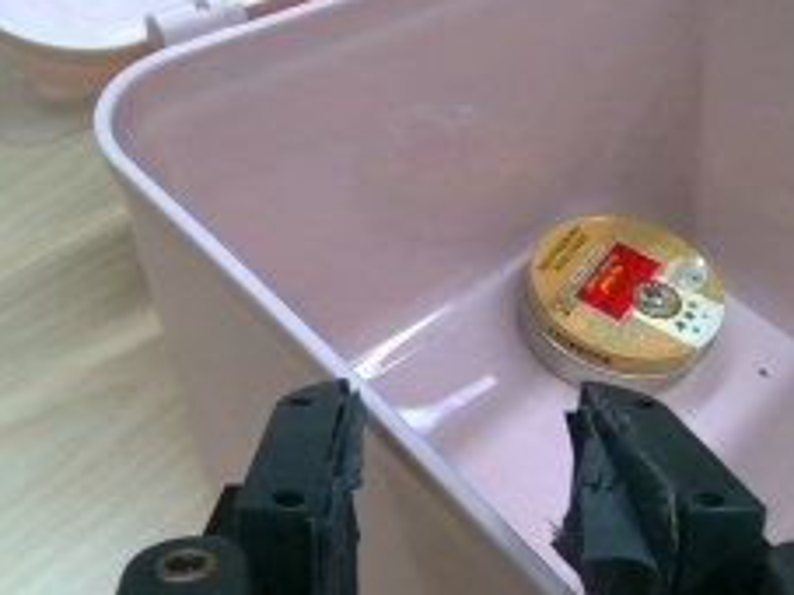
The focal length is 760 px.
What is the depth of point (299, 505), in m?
0.077
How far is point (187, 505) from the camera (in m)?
0.234
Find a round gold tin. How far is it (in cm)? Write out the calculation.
Pixel: (620, 295)
Endpoints: (526, 297), (722, 308)
Apparent size = √((722 - 526)² + (308 - 297)²) = 196 px
True size ≈ 6.9 cm
Distance = focal length · true size / apparent size = 760 · 6.9 / 196 = 26.8 cm
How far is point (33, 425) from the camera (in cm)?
24.7
